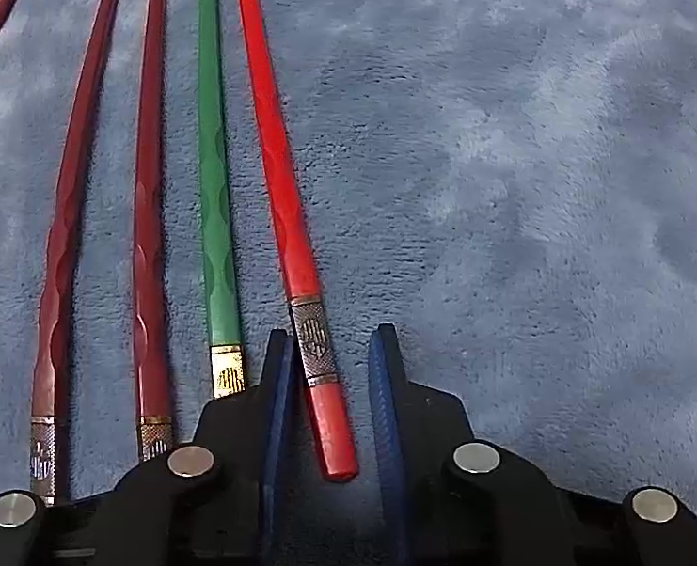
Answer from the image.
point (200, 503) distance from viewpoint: 7.3 centimetres.
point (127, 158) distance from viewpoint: 14.8 centimetres.
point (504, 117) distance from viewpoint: 14.7 centimetres.
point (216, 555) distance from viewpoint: 6.5 centimetres.
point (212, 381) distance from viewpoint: 12.4 centimetres.
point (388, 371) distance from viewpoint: 10.6 centimetres.
